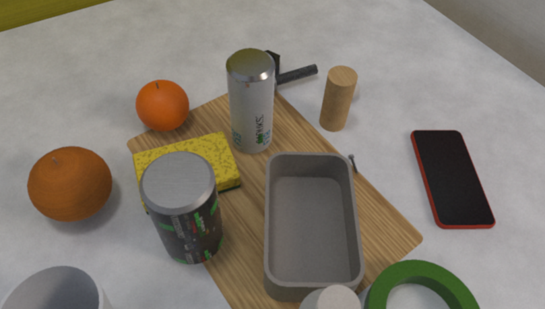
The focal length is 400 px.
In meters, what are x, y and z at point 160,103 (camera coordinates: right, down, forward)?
(-0.137, -0.062, 0.486)

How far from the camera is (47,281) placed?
1.076 feet

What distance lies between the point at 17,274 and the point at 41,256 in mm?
27

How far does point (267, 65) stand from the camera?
41.9 centimetres

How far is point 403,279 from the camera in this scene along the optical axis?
1.331 ft

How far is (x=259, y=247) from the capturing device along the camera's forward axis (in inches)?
17.35

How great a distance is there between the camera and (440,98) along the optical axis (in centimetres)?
58.6

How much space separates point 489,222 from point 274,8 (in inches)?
19.24

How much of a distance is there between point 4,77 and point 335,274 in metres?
0.544

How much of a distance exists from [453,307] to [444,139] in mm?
221

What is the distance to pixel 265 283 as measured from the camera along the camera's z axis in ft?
1.291

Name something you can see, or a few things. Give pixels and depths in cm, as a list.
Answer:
- can [250,98]: 42.9 cm
- bin [310,225]: 45.4 cm
- cylinder [337,98]: 48.9 cm
- phone [451,181]: 49.1 cm

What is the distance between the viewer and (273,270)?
423 mm

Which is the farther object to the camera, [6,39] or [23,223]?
[6,39]

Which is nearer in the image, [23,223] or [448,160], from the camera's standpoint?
[23,223]

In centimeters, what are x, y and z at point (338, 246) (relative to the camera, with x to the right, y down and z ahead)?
(7.3, 10.2, 44.1)

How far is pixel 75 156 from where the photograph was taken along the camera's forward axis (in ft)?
1.366

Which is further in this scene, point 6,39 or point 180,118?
point 6,39
